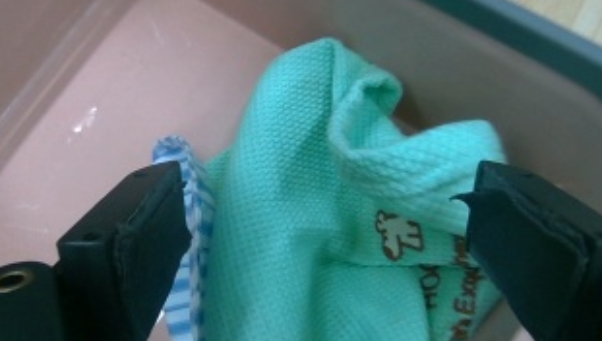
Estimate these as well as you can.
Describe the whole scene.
A gripper with two dark fingers is reaching into a pinkish-grey bin. Inside is a crumpled, textured mint-green cloth printed with a brown animal and some lettering, with something striped in blue and white beside it. A light surface shows beyond the rim in the upper right corner.

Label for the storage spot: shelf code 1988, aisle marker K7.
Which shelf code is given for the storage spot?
The shelf code is 1988.

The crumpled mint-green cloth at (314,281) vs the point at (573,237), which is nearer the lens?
point at (573,237)

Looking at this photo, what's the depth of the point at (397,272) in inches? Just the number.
6.6

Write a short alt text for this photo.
A crumpled mint-green cloth and a blue-and-white striped item lie in a bin between two dark gripper fingers.

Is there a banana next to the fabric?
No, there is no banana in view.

